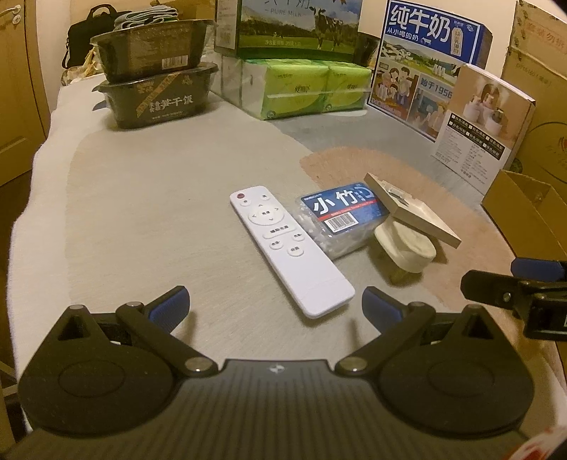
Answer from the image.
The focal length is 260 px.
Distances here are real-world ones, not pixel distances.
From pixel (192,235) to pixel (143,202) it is 7.4 centimeters.
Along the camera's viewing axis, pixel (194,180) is 27.4 centimeters out.
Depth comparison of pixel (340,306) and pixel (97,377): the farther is pixel (340,306).
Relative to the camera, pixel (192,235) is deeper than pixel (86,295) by 5.7 centimeters.
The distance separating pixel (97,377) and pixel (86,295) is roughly 15.6 centimeters.
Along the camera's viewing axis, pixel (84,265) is 18.0 centimeters out.
